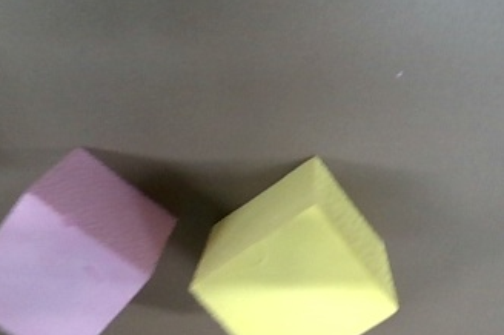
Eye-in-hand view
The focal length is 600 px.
(1) If the yellow block located at [294, 272] were stacked directly on top of the purple block located at [82, 238], which way would the yellow block located at [294, 272] have to shift sideways in the image: left or right?
Solution: Left.
(2) To put the purple block located at [82, 238] dead centre, is aiming the camera a bit more to the right the correct fix?
Solution: No.
